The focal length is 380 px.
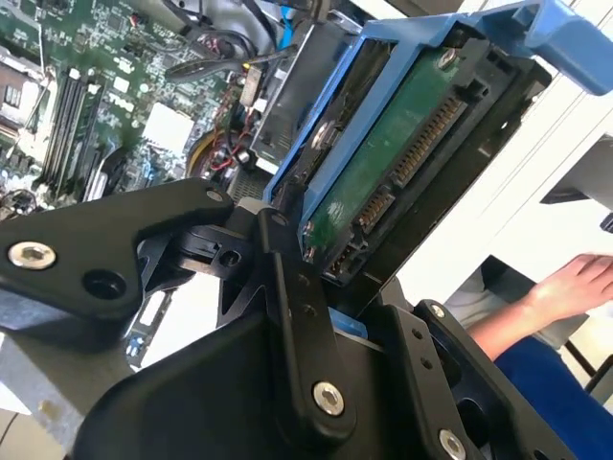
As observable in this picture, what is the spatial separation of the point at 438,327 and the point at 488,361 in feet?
0.052

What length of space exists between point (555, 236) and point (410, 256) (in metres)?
0.660

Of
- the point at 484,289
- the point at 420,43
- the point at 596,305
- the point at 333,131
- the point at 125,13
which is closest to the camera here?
the point at 420,43

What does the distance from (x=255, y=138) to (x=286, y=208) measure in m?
0.196

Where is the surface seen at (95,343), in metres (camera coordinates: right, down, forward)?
(-0.036, 0.020, 0.065)

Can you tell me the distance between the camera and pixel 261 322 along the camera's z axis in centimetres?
8.4

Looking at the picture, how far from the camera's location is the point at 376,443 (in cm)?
7.2

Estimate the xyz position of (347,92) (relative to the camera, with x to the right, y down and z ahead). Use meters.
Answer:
(0.017, -0.056, 0.156)

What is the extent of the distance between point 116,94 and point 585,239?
2.437 ft

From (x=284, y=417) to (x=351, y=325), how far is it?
0.049m

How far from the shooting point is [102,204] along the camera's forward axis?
0.085m

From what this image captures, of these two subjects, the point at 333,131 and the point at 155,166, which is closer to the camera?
the point at 333,131

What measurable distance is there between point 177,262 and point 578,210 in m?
0.685

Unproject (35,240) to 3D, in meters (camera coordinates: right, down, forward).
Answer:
(-0.049, 0.002, 0.068)

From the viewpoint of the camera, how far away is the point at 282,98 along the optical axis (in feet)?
1.043

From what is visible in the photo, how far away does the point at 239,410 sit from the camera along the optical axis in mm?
64

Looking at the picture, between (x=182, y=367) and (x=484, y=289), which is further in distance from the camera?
(x=484, y=289)

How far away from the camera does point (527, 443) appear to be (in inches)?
3.24

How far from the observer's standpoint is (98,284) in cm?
7.0

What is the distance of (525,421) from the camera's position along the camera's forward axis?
0.089 meters

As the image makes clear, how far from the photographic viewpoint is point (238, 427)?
2.42 inches

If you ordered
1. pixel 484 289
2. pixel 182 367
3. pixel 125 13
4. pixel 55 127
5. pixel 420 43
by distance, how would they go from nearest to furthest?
pixel 182 367
pixel 420 43
pixel 125 13
pixel 55 127
pixel 484 289

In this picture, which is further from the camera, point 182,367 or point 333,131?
point 333,131
